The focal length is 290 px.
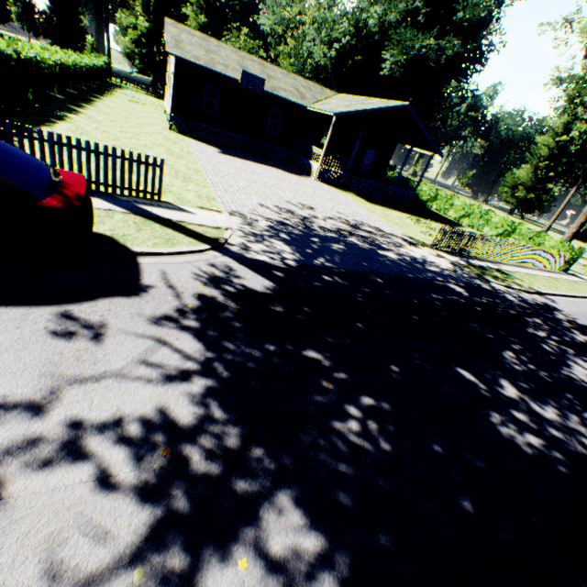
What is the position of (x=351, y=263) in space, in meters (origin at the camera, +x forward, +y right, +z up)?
(9.41, 1.87, 0.96)

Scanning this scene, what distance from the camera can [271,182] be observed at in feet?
55.5

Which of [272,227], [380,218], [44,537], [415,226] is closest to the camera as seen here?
[44,537]

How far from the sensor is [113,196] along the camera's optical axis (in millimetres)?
8031

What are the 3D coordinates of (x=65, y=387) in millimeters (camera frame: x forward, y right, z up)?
(3334, -2589, -1068)

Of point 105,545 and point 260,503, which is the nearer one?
point 105,545

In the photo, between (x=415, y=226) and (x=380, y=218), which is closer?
(x=380, y=218)

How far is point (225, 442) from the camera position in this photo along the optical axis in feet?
11.0

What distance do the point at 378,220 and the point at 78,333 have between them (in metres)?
15.8

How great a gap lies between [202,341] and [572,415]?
7482 mm

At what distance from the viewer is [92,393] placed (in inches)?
132

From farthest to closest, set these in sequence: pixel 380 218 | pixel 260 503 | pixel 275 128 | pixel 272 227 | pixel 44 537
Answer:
pixel 275 128 → pixel 380 218 → pixel 272 227 → pixel 260 503 → pixel 44 537

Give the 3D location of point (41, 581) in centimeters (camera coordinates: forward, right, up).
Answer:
(211, -181, -207)

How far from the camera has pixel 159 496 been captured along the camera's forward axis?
2738 millimetres

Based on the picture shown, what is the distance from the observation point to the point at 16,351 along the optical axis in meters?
3.52

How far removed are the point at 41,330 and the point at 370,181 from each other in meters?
24.3

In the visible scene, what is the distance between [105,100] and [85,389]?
1210 inches

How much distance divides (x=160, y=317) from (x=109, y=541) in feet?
9.66

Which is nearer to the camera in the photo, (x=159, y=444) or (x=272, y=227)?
(x=159, y=444)

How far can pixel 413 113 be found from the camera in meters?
21.5

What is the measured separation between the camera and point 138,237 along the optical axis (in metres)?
6.55

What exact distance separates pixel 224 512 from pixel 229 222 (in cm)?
770

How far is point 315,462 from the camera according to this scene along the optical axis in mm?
3475
